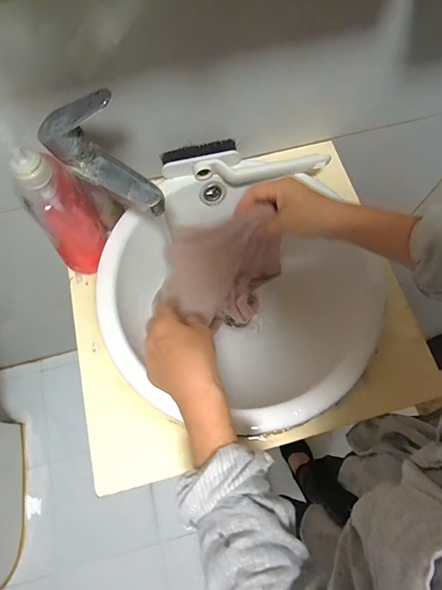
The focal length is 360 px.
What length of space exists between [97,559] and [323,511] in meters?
1.078

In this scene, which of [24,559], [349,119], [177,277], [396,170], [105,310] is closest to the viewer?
[105,310]

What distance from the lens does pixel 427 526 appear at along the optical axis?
0.676ft

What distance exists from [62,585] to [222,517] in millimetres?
1233

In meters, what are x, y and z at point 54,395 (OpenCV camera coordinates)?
(-0.602, 0.361, 1.299)

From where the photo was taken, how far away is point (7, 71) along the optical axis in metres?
0.368

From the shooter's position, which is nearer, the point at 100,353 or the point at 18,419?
the point at 100,353

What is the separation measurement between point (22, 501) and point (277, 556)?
4.020ft

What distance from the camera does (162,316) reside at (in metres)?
0.367

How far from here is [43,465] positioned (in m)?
1.202

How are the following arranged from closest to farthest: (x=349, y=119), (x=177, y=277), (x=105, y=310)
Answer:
(x=105, y=310)
(x=177, y=277)
(x=349, y=119)

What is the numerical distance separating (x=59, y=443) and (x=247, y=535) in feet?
3.973

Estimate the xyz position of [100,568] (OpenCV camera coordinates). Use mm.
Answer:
(-385, 869, 1146)

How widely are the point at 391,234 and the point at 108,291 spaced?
34.6 cm

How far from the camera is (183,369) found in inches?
12.93

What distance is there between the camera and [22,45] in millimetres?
350

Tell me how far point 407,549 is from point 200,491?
5.50 inches

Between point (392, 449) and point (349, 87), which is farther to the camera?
point (349, 87)

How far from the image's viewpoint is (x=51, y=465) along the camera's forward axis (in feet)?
3.984

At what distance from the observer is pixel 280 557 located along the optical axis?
25.3cm

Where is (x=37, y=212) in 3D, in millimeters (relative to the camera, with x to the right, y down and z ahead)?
(-212, -95, 414)

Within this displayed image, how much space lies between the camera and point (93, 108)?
0.356 m

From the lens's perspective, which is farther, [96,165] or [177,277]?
[177,277]
